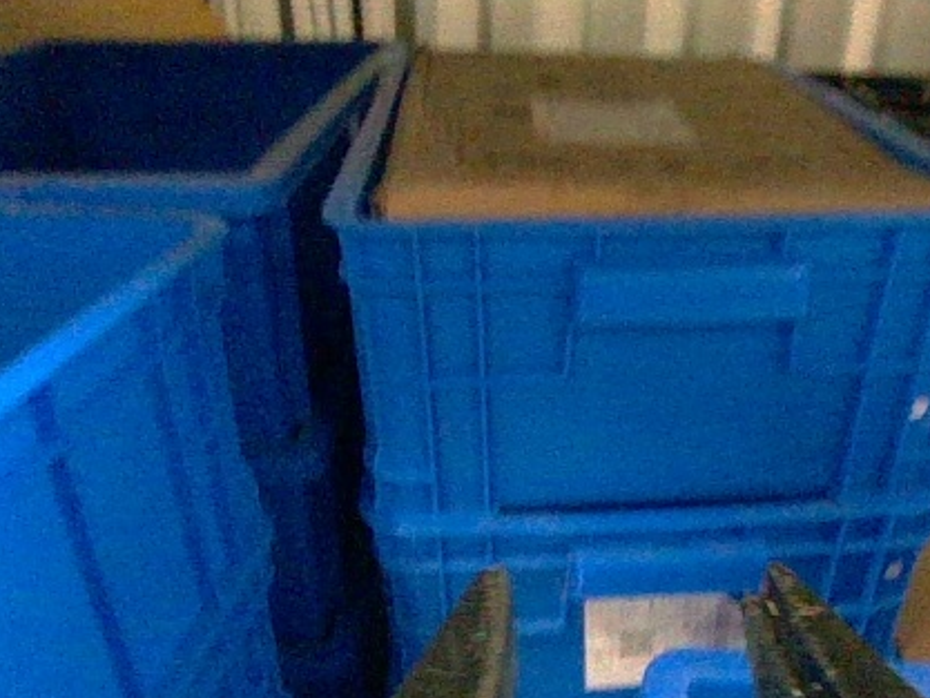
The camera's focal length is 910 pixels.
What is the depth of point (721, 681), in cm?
33.8
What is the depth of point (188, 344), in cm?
36.0
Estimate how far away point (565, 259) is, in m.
0.405
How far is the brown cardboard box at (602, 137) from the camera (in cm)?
56.3
